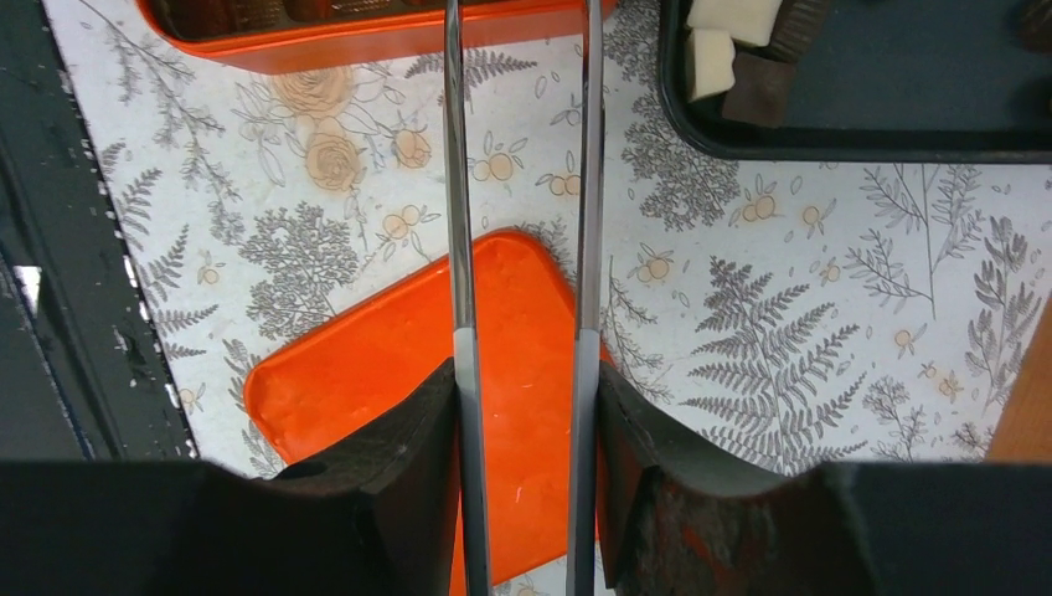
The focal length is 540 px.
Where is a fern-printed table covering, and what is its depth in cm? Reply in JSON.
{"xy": [826, 292], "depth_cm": 27.8}
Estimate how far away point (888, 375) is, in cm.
29.2
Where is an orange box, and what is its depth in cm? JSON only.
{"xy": [304, 37], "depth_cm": 19.4}
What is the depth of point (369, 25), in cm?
19.2
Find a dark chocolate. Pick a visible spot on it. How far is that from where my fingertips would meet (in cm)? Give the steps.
Where the fingertips would meet: pixel (528, 370), depth ≈ 14.9 cm
Dark chocolate: pixel (757, 96), depth ≈ 23.3 cm
Forward = object depth - fingertip depth = 23.3 - 14.9 = 8.4 cm
Right of the fingertips ≈ 10.0 cm
Down from the fingertips ≈ -10.9 cm
Distance = sqrt(forward^2 + right^2 + down^2) = sqrt(8.4^2 + 10.0^2 + (-10.9)^2) = 17.0 cm
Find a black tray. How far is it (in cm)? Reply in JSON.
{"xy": [922, 87], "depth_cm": 25.0}
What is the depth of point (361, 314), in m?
0.274
